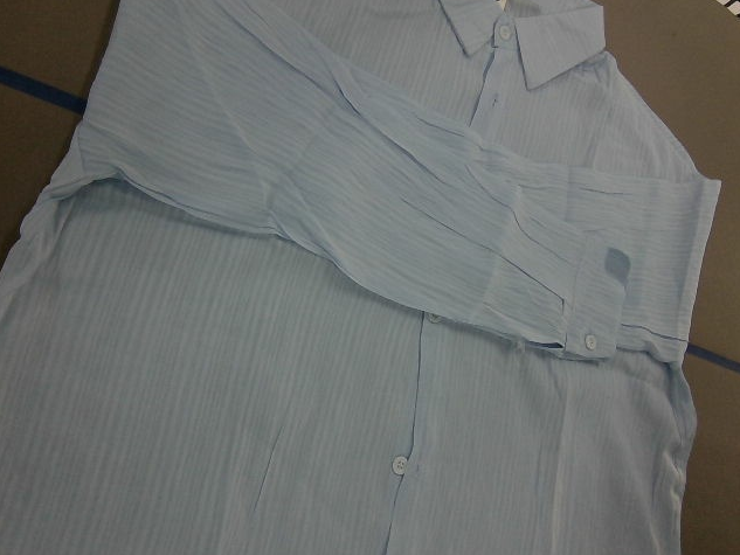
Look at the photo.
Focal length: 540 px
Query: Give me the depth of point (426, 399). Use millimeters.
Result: 396 millimeters
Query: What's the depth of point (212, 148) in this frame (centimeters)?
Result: 35.4 centimeters
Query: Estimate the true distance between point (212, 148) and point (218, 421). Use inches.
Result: 6.8 inches
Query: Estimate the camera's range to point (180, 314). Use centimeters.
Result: 33.6 centimeters
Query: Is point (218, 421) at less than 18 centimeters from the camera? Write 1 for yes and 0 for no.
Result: 0
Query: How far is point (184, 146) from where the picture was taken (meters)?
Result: 0.346 meters
